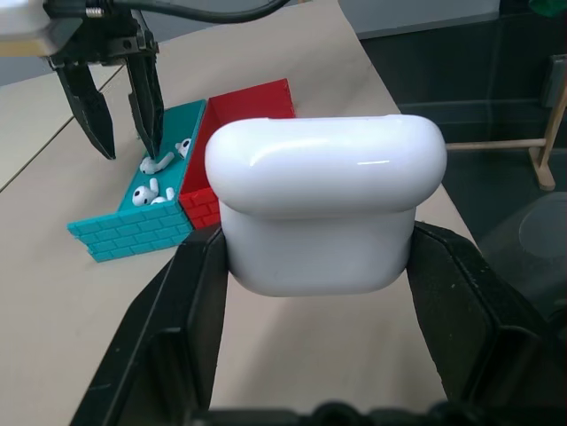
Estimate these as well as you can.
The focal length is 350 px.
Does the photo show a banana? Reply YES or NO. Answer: NO
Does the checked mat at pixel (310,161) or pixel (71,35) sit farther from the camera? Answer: No checked mat in view, so I can't say.
Report the depth value at pixel (310,219). [inches] Answer: about 3.3 inches
Which of the two, the white case at pixel (325,209) or pixel (286,372), is further from the camera? Answer: pixel (286,372)
I'd like the distance from the camera to pixel (221,297). [inches] Answer: about 3.5 inches
